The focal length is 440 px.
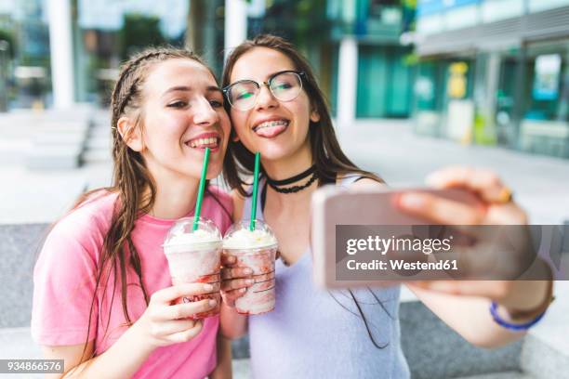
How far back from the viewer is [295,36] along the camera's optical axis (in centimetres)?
1884

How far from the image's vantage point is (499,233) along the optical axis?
2.33 ft

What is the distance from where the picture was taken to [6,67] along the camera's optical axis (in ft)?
38.5

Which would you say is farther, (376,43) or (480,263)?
(376,43)

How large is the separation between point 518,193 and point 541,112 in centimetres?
534

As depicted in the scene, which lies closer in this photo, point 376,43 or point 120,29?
point 120,29

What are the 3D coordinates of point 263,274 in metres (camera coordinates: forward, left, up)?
(1.24, 0.06, -0.24)

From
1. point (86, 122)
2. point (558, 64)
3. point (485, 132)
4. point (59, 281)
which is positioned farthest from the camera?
point (485, 132)

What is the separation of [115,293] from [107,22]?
14.5 metres

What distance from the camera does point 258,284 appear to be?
124 centimetres

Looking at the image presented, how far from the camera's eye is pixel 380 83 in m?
20.9

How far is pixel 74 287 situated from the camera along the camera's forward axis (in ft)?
4.02

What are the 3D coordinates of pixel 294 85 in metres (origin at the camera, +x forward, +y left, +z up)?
(1.53, -0.03, 0.36)

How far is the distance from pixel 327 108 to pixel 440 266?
105cm

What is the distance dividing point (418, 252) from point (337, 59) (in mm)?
20513

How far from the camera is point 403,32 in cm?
2008

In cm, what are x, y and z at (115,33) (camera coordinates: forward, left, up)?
(1410, 540, 498)

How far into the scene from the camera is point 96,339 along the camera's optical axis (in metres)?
1.31

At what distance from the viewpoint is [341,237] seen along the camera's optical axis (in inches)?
27.6

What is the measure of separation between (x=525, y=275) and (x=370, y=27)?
799 inches

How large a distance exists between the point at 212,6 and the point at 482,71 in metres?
8.26

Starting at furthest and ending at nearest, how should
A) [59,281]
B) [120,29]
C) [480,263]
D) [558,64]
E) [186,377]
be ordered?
[120,29], [558,64], [186,377], [59,281], [480,263]

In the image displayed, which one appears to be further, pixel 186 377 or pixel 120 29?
pixel 120 29
